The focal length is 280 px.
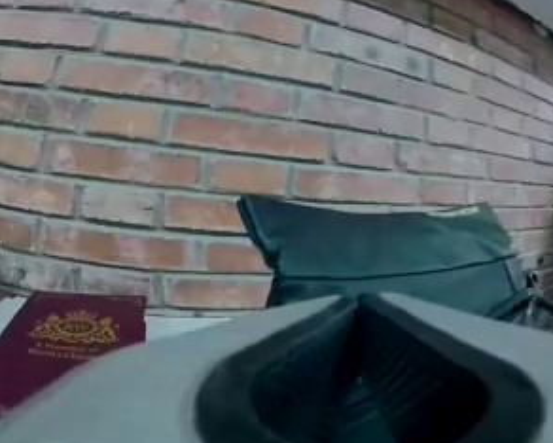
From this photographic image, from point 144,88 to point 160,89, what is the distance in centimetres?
2.2

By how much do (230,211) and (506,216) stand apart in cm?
59.2

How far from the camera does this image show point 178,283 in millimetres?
440

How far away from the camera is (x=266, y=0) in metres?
0.37

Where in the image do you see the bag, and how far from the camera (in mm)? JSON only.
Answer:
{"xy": [383, 250], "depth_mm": 207}

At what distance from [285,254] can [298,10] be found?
404 mm

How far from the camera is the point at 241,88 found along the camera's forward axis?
39.4 centimetres

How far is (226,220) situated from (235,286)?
4.06 inches

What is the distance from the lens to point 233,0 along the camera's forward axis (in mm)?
362

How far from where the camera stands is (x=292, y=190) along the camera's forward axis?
0.44 metres

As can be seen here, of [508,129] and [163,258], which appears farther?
[508,129]

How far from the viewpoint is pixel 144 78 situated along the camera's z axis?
37.4cm

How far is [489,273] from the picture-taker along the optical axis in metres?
0.23

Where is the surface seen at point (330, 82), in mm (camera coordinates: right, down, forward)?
(78, -218, 409)

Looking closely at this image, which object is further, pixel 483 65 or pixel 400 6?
pixel 483 65

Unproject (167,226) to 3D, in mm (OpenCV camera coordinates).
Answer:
(-155, 9, 421)

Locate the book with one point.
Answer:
(57, 345)

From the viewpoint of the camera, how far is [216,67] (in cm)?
38.3

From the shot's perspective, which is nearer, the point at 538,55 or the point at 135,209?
the point at 135,209
